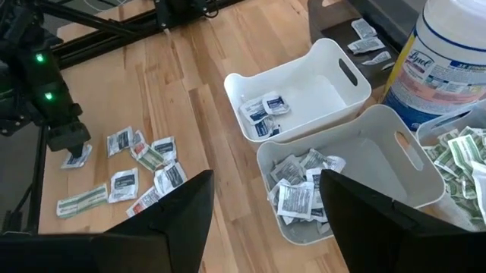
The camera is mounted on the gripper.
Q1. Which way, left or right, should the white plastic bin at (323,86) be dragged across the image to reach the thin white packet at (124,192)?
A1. Left.

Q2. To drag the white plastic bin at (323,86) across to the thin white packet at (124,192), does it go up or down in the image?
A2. Down.

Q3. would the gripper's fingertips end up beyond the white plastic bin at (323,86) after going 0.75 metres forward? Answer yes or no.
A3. Yes.

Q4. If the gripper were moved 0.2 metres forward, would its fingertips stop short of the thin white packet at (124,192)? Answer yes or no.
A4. Yes.

